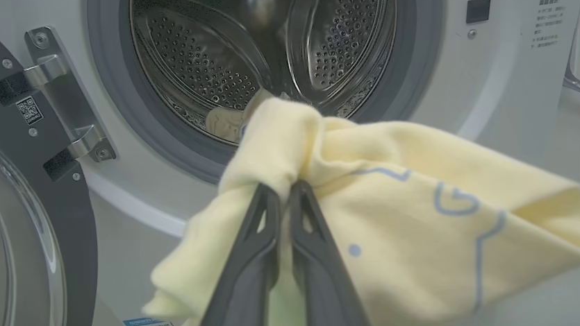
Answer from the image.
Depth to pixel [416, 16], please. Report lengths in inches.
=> 10.9in
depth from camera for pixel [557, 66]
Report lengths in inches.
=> 11.8in
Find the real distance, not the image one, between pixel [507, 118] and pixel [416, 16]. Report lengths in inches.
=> 5.3in
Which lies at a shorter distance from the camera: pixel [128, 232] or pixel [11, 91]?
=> pixel [11, 91]
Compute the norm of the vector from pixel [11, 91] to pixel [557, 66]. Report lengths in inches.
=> 17.2in
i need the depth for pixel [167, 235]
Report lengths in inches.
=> 13.7in
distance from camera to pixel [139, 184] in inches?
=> 13.1in
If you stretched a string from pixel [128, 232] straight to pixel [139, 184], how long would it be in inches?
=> 2.0in
